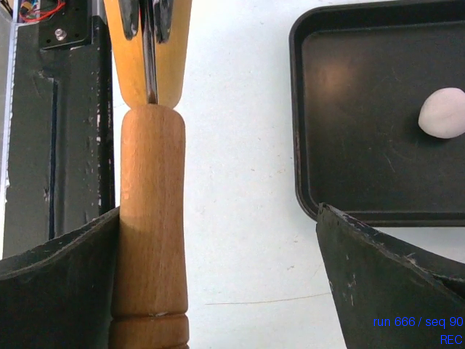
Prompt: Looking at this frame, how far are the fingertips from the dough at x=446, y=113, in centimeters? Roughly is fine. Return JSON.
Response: {"answer_cm": 26}

